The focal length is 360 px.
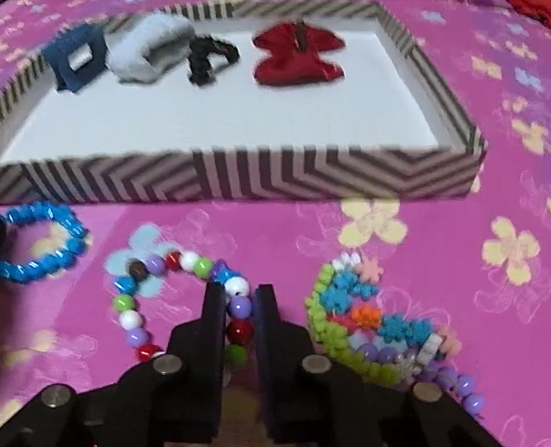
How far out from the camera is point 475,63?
11.42 inches

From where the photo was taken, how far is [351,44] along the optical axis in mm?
298

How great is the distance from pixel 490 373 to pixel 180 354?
0.129 meters

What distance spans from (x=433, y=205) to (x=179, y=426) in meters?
0.167

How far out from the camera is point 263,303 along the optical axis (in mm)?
111

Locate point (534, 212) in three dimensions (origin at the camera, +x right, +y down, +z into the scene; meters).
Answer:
(0.159, -0.004, 0.179)

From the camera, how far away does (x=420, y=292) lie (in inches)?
6.04

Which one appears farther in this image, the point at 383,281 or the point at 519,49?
the point at 519,49

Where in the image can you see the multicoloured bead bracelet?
(166,299)

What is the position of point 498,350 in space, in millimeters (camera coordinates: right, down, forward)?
(102, 58, 133)

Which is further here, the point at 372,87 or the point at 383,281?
the point at 372,87

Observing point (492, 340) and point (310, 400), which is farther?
point (492, 340)

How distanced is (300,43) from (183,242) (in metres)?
0.193

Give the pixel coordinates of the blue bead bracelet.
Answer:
(43, 242)

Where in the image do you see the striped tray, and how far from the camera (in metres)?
[249, 178], 0.170 metres

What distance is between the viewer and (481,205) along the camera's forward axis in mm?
183

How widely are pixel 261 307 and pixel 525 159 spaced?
21.7cm

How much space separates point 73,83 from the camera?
25.9 cm

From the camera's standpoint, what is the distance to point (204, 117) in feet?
0.765

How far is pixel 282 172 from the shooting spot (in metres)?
0.166
